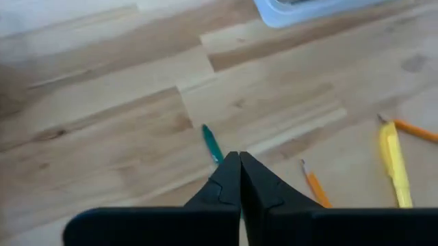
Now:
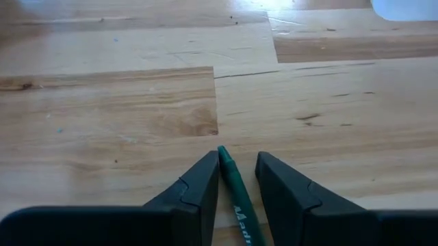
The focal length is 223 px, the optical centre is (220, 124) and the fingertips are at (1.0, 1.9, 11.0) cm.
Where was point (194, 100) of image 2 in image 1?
[171, 111]
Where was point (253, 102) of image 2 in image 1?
[206, 102]
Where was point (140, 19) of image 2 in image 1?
[115, 63]
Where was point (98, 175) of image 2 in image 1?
[134, 170]
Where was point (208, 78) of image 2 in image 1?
[175, 94]
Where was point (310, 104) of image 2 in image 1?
[238, 94]
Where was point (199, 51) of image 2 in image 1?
[163, 77]
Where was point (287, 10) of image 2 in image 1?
[211, 32]
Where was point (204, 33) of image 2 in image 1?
[163, 64]
